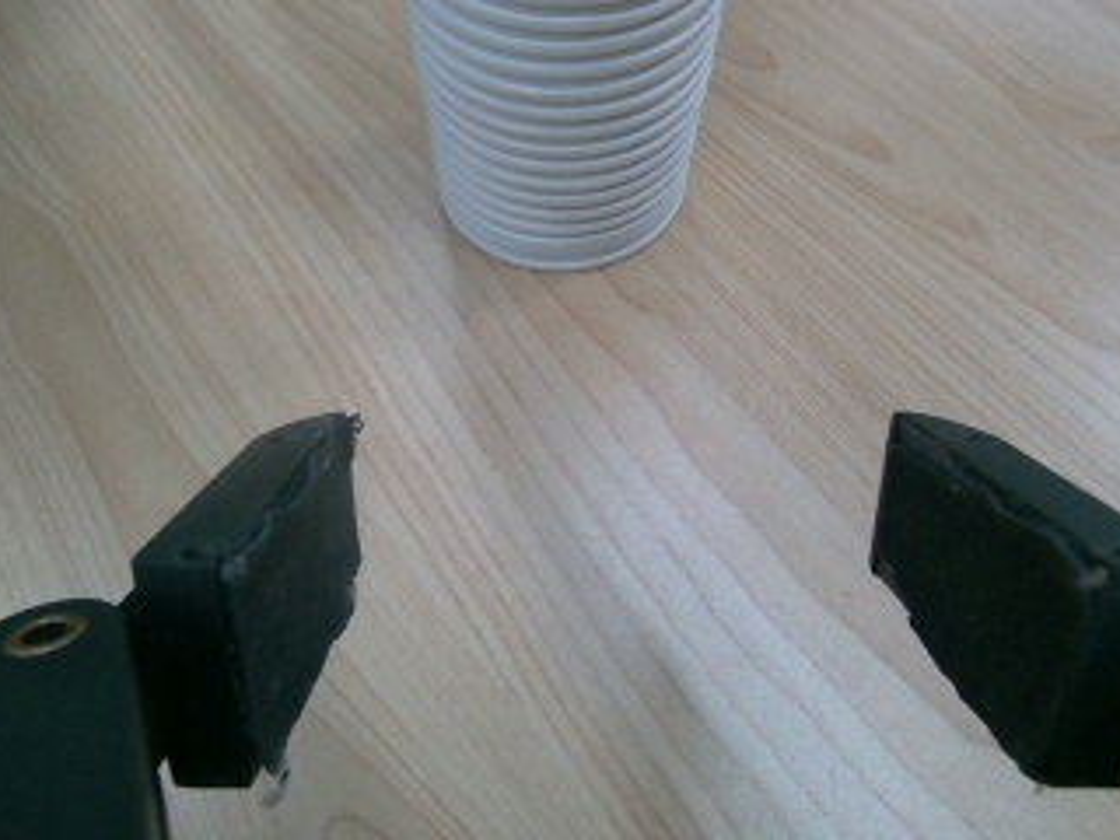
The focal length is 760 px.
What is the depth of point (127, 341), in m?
0.20
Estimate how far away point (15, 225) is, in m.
0.22
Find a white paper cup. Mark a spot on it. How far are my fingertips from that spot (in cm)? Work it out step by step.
Where the fingertips would meet: at (615, 463), depth ≈ 11.2 cm
White paper cup: at (565, 78), depth ≈ 15.2 cm
Ahead = object depth - fingertip depth = 15.2 - 11.2 = 4.0 cm
Right of the fingertips ≈ -0.7 cm
Down from the fingertips ≈ -7.5 cm
Distance = √(ahead² + right² + down²) = √(4.0² + (-0.7)² + (-7.5)²) = 8.5 cm
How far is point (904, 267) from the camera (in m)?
0.21
